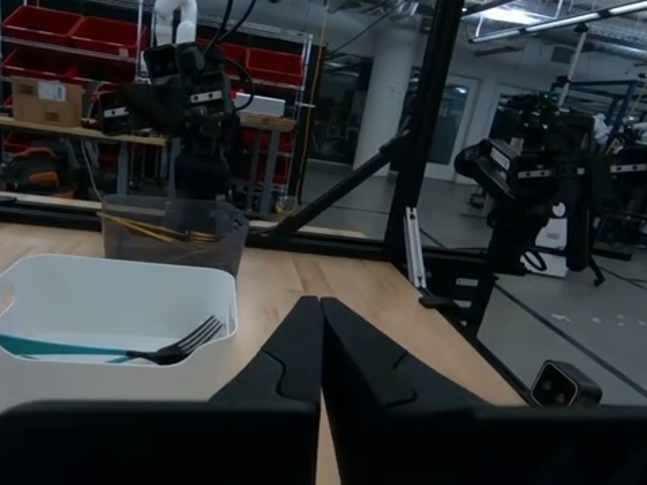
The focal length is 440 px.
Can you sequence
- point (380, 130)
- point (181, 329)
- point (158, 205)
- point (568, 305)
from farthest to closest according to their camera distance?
point (380, 130), point (568, 305), point (158, 205), point (181, 329)

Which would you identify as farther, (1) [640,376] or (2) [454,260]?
(1) [640,376]

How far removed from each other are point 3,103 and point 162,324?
3566mm

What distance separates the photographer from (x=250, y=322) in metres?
0.51

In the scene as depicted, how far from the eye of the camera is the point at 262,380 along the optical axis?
0.06 metres

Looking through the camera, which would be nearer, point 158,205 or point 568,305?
point 158,205

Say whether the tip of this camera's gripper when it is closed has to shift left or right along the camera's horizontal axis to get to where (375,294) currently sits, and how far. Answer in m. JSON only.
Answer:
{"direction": "right", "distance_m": 0.076}

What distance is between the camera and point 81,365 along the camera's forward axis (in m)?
0.29

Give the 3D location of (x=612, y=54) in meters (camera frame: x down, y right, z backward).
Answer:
(-1.982, 3.034, -4.865)

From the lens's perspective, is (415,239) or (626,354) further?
(626,354)

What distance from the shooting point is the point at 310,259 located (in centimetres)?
75.8

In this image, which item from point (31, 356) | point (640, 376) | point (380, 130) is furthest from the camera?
point (380, 130)

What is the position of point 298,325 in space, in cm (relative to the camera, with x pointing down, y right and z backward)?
(1.6, -0.5, -8.7)

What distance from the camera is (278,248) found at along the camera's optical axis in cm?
78.0

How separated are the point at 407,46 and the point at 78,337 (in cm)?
531.6

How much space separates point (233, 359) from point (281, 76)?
4.06 metres

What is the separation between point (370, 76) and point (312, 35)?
98.5 cm

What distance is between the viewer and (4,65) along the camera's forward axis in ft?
11.44

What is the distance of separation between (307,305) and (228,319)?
12.66 inches

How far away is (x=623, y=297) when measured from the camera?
381.1 centimetres

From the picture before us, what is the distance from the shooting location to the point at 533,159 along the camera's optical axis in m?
0.83

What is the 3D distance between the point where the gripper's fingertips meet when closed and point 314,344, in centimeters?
3.2

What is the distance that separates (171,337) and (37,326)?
12.6cm

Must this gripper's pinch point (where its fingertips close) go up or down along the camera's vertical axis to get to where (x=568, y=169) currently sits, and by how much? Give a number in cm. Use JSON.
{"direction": "up", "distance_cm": 15.4}

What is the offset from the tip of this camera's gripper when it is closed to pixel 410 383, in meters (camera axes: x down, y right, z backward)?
(0.001, 0.012, 0.044)

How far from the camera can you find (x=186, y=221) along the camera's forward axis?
2.165 feet

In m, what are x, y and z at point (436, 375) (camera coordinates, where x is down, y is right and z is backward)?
(0.021, 0.017, -0.069)
